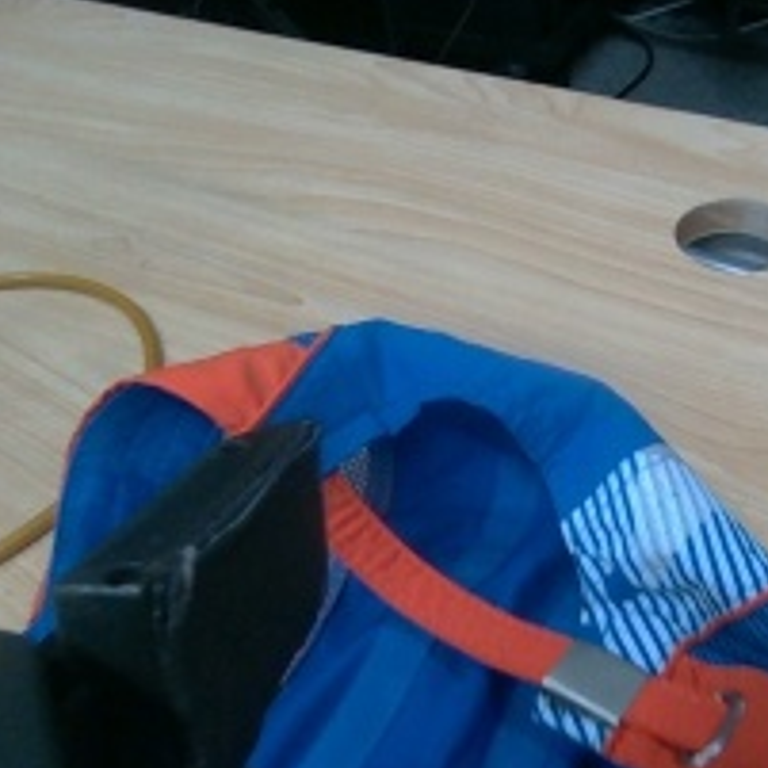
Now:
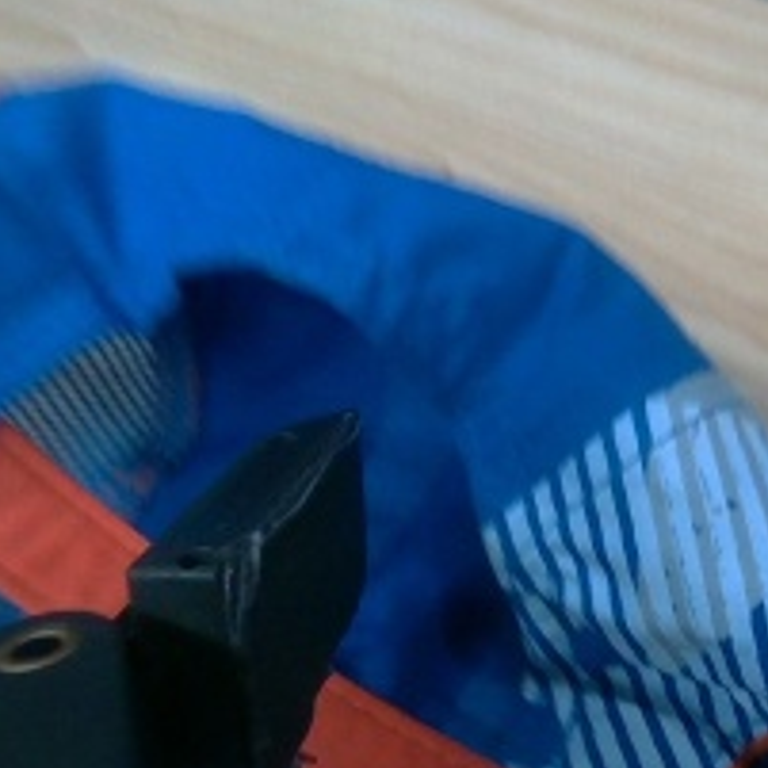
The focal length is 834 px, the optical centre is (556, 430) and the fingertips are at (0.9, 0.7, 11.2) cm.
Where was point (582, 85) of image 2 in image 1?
[602, 319]
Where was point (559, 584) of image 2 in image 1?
[598, 547]
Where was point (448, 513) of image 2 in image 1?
[546, 519]
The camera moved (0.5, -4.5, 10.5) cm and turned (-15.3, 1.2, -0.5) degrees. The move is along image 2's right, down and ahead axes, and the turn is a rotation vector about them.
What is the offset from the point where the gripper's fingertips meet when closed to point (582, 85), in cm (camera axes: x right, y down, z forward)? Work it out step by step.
Match in image 1: (602, 319)
Lens distortion: small
With the camera's turn undone = (602, 319) rotated by (15.3, -1.2, 0.5) degrees = (589, 79)
Parallax in x = 589 − 582 = 7 px, too small to triangulate
Depth by eye ≈ 17.9 cm
Right of the camera = (x − centre x) × depth / focal length = (582 − 556) × 17.9 / 834 = 0.6 cm
Down from the camera = (y − centre y) × depth / focal length = (85 − 430) × 17.9 / 834 = -7.4 cm
Offset = (right, down, depth) − fingertips = (0.6, -7.4, 17.9) − (0.9, 0.7, 11.2) = (-0.3, -8.1, 6.7) cm
If I closed now, would that point be between the fingertips? no
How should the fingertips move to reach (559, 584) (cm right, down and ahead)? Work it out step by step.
Match in image 1: (598, 547)
Lens distortion: small
With the camera's turn undone = (598, 547) rotated by (15.3, -1.2, 0.5) degrees = (580, 323)
Parallax in y = 323 − 584 = -261 px
Pixels from centre = 323 − 430 = -107 px
Depth = (focal length × move down − pixels from centre × move ahead) / parallax = (834 × (-4.5) − (-107) × 10.5) / (-261) = (-3753 − (-1123.5)) / (-261) = -2629.5 / (-261) = 10.1 cm
Right of the camera = (x − centre x) × depth / focal length = (559 − 556) × 10.1 / 834 = 0.0 cm
Down from the camera = (y − centre y) × depth / focal length = (584 − 430) × 10.1 / 834 = 1.9 cm
Offset = (right, down, depth) − fingertips = (0.0, 1.9, 10.1) − (0.9, 0.7, 11.2) = (-0.9, 1.2, -1.1) cm
If I closed now, would that point be between the fingertips? yes
